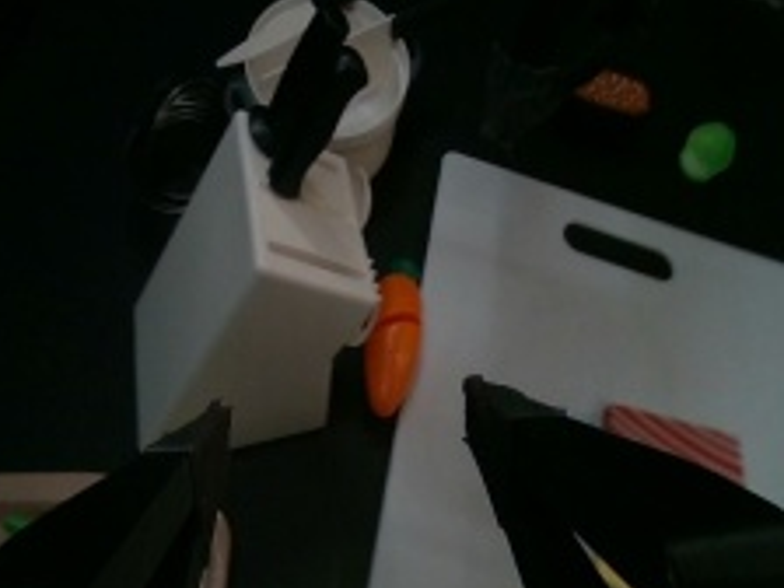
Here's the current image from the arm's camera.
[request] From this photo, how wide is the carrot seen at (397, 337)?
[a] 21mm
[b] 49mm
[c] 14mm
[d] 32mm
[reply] d
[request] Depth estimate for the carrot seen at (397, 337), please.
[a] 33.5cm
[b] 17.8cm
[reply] a
